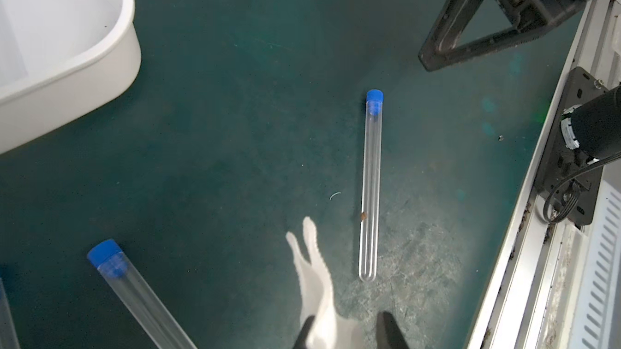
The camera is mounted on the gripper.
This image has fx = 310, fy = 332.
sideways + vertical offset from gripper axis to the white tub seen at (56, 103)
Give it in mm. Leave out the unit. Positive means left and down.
[179, -31]
